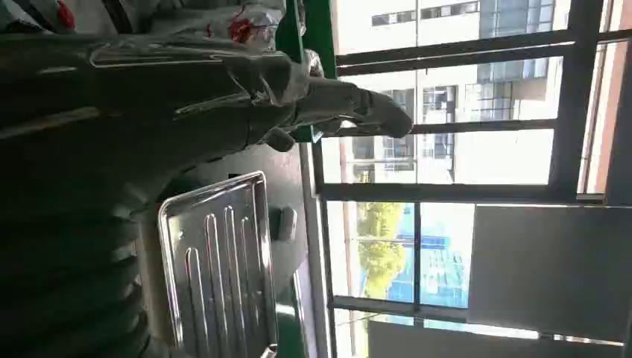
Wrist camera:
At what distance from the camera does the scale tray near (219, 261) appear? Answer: 0.4 m.
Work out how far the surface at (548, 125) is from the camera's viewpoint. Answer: 1.8 m.
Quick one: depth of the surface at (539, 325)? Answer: 1.8 m.
